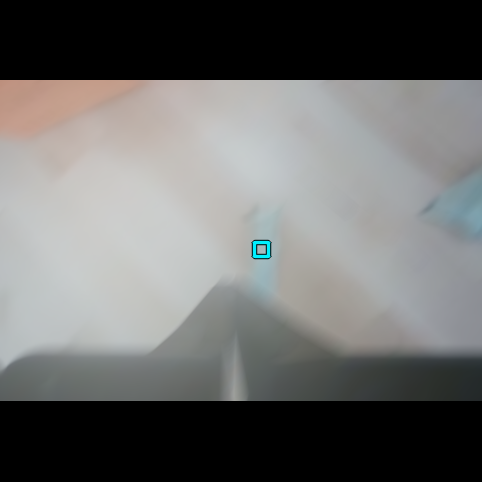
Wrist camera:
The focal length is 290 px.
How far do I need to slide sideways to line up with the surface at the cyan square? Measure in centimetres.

right: 2.5

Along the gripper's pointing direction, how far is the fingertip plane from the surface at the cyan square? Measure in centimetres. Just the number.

6.1

